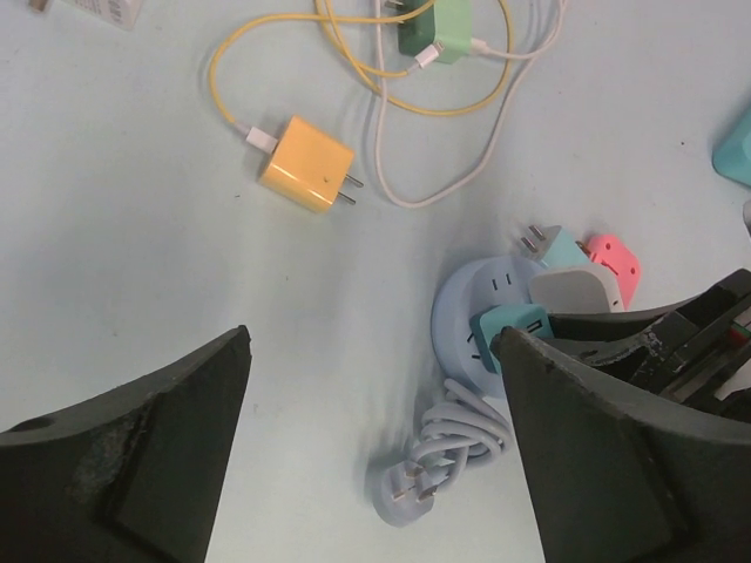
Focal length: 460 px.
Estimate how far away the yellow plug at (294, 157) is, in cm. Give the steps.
Real size ≈ 5.9 cm
Endpoints: (249, 133), (342, 183)
Size in pixels = √((342 - 249)² + (183 - 133)²) = 106 px
Distance from the camera = focal length · real size / size in pixels = 460 · 5.9 / 106 = 25.6 cm
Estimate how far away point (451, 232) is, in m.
0.33
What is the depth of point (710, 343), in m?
0.17
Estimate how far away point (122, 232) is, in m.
0.24
